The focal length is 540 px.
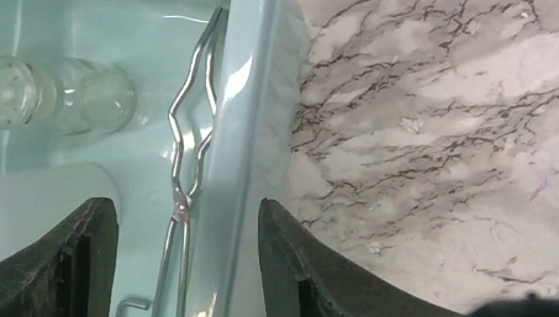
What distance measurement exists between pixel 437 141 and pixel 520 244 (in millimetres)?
63

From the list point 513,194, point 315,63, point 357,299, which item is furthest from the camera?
point 315,63

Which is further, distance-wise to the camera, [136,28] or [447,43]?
[136,28]

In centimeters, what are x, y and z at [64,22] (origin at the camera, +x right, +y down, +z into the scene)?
(-14.4, -9.1, 34.0)

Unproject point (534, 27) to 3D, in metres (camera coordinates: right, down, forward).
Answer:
(0.119, -0.062, 0.269)

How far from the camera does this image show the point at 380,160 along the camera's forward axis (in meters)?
0.295

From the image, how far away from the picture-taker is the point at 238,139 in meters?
0.163

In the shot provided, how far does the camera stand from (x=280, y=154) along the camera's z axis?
0.296 metres

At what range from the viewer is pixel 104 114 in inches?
12.35

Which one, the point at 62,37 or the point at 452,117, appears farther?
the point at 62,37

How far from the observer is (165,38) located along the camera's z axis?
0.322m

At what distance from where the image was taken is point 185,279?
13.02 inches

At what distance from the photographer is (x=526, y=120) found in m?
0.274

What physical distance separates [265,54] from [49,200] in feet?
0.589

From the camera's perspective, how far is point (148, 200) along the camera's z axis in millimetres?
337

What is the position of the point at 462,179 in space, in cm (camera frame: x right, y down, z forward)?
(9.0, 1.0, 28.4)

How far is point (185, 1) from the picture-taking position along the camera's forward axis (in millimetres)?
308

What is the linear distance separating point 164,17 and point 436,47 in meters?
0.157

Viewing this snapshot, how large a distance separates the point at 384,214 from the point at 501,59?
96 mm

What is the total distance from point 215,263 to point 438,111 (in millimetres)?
164

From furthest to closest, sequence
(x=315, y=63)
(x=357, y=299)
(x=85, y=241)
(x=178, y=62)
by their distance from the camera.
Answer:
(x=178, y=62), (x=315, y=63), (x=85, y=241), (x=357, y=299)

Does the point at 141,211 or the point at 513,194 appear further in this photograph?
the point at 141,211

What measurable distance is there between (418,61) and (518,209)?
8.7cm
